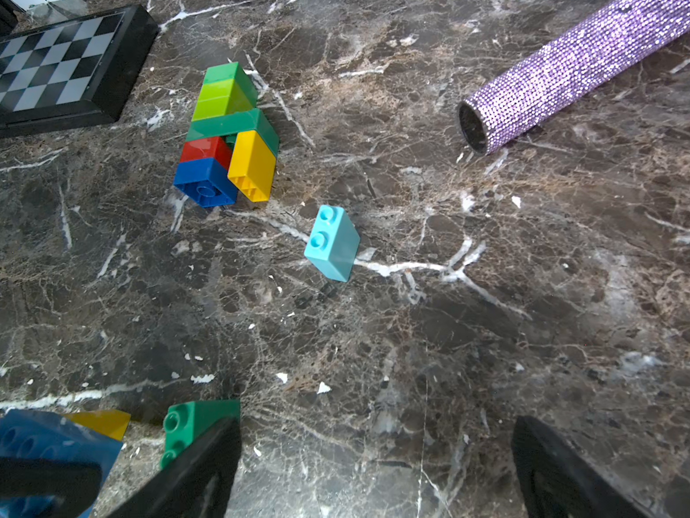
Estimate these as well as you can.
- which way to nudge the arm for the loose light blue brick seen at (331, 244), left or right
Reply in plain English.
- In this image, the loose light blue brick seen at (331, 244) sits on the gripper's left.
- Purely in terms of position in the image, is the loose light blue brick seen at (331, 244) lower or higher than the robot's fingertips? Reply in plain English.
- The loose light blue brick seen at (331, 244) is higher in the image.
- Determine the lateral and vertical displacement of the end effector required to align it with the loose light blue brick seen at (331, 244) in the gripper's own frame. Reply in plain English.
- To line the gripper up with the loose light blue brick seen at (331, 244) in its own frame, it should move 2.4 centimeters to the left and 2.1 centimeters up.
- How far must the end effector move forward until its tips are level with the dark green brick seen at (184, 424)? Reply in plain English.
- The remaining forward travel before the fingers are even with the dark green brick seen at (184, 424) is 3.5 centimeters.
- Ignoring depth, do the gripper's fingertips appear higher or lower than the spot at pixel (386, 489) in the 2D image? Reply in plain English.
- In the 2D image, the gripper's fingertips appear higher than the spot at pixel (386, 489).
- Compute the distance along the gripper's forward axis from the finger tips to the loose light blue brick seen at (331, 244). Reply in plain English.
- Measured along the approach axis, the fingertips are short of the loose light blue brick seen at (331, 244) by 9.1 centimeters.
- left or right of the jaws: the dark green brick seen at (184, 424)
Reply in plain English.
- The side of the gripper that the dark green brick seen at (184, 424) is on is the left.
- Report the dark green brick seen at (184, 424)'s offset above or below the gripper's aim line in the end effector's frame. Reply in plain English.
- For the arm to point straight at the dark green brick seen at (184, 424), its up/down shift in the end effector's frame is 4.7 centimeters down.
